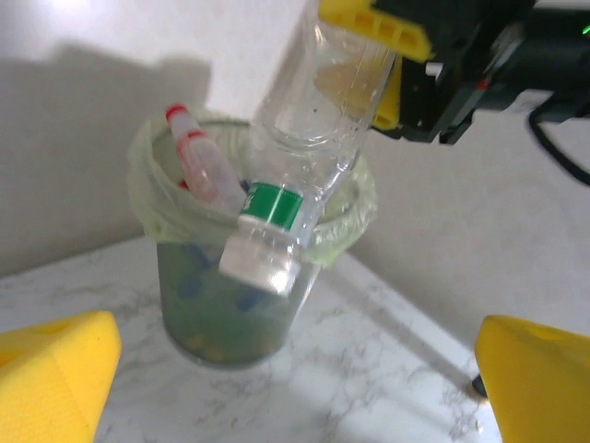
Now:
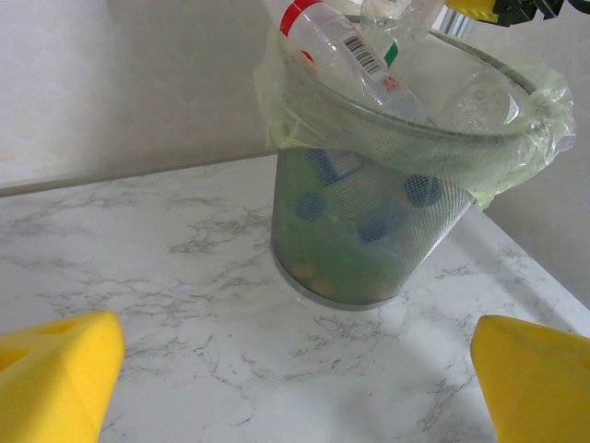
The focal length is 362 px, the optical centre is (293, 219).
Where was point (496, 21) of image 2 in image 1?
moved
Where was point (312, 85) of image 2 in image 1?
[172, 199]
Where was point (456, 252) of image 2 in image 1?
[331, 296]
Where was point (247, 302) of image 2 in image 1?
[145, 383]
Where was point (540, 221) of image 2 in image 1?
[393, 256]
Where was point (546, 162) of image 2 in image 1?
[361, 231]
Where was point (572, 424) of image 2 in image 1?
on the gripper
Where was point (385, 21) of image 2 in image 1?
[237, 122]
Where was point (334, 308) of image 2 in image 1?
[228, 370]
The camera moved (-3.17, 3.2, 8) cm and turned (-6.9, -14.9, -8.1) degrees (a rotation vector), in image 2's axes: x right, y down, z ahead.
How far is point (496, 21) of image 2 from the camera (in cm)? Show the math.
Same point in image 1: it moved, so can't triangulate
Depth ≈ 31.8 cm
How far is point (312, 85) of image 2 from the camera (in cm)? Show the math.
Same point in image 1: (172, 199)
Lens distortion: small
Without the rotation = (172, 199) rotated by (6.9, 14.9, 8.1) degrees = (276, 147)
Shift in y = 147 - 85 = 62 px
Pixels from centre = 147 - 219 = -72 px
Depth = (focal length × move down - pixels from centre × move ahead) / shift = (362 × 3.2 - (-72) × 8) / 62 = (1158.4 - (-576)) / 62 = 1734.4 / 62 = 28.0 cm
